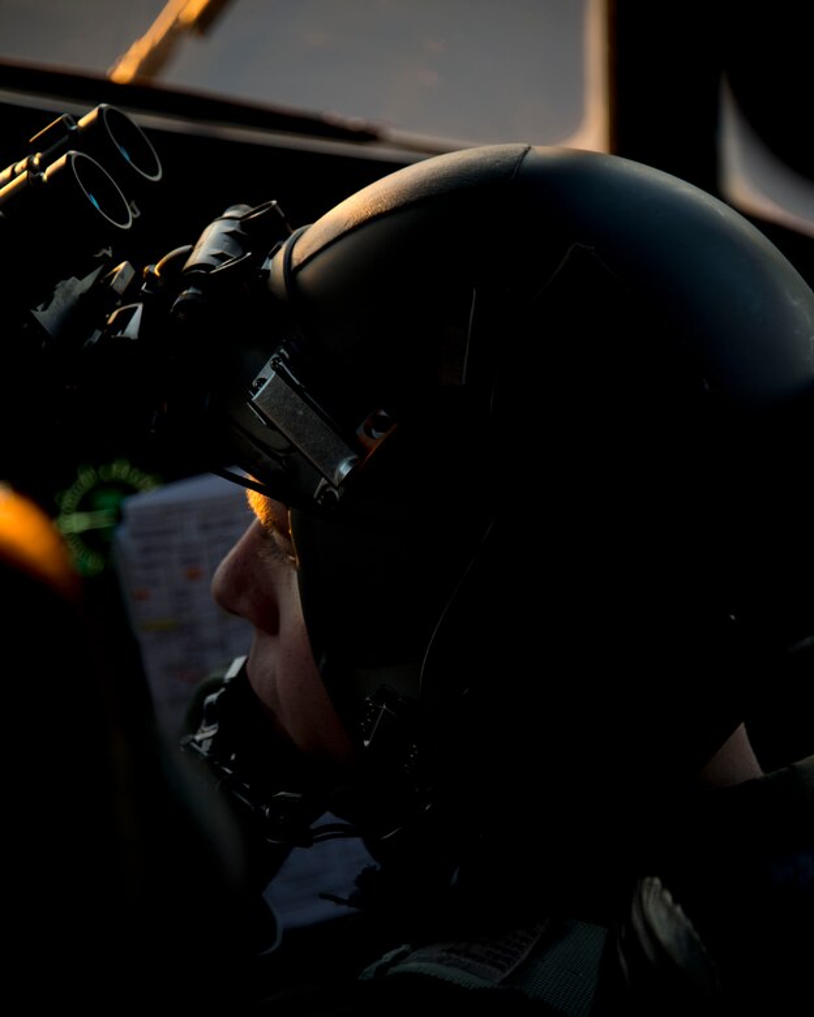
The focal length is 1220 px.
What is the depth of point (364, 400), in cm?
57.5
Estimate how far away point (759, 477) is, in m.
0.534
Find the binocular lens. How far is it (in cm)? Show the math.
Position in the image: (88, 189)
Endpoints: (51, 164), (131, 221)
Size in pixels = sqrt((131 - 51)^2 + (221 - 164)^2) = 98 px
True size: about 4.6 cm
Distance = focal length * true size / size in pixels = 1220 * 4.6 / 98 = 57.3 cm
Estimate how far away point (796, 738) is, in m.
0.723
